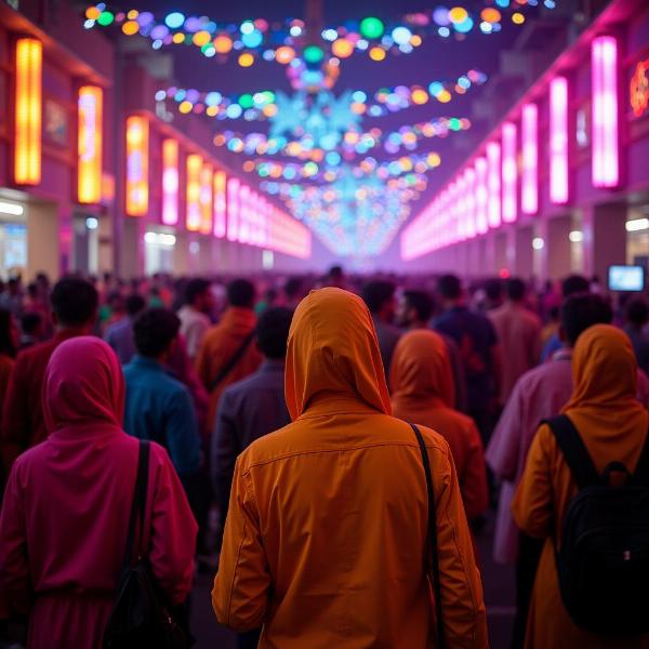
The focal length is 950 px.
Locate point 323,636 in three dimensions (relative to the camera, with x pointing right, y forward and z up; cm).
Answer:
(0, 238, -78)

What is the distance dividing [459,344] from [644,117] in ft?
30.5

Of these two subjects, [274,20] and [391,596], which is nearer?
[391,596]

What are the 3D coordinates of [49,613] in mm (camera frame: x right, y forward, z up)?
(-905, 3121, -952)

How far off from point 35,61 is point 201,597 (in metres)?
12.6

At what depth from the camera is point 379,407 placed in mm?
2486

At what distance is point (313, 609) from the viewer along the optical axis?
242 centimetres

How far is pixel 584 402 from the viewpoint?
371 cm

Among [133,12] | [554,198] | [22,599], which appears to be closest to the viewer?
[22,599]

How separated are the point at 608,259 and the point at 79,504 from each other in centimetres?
1704

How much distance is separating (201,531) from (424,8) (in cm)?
1360

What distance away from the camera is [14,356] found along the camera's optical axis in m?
5.79

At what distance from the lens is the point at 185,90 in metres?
27.1

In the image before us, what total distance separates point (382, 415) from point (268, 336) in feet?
7.62

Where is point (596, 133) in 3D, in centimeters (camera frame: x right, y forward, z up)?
(471, 1644, 331)

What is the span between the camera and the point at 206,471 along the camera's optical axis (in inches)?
273

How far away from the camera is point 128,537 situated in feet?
10.2

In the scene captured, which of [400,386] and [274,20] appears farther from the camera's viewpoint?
[274,20]

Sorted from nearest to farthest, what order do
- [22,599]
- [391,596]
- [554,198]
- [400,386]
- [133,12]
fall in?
1. [391,596]
2. [22,599]
3. [400,386]
4. [133,12]
5. [554,198]

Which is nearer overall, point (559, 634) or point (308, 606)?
point (308, 606)

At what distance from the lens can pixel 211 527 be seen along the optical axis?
7828mm

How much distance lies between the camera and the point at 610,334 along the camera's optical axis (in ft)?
12.0

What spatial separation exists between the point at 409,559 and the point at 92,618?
1.24m
